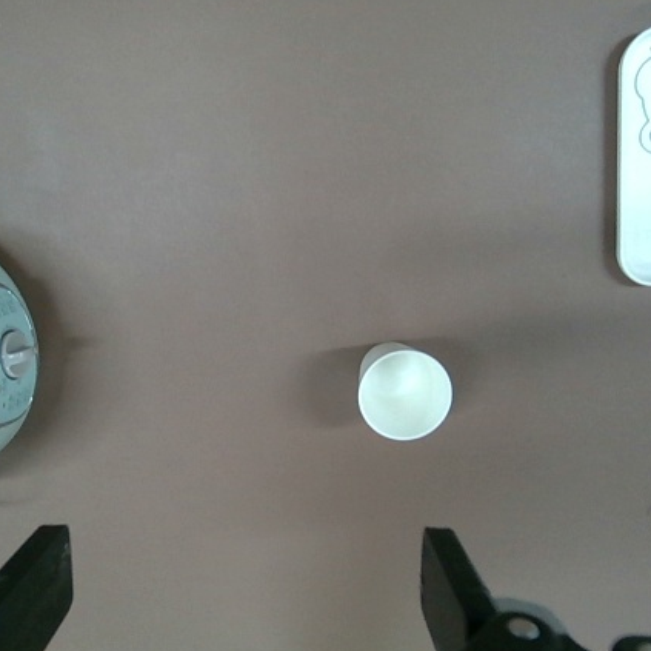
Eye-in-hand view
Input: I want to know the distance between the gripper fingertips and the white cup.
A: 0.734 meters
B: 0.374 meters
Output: B
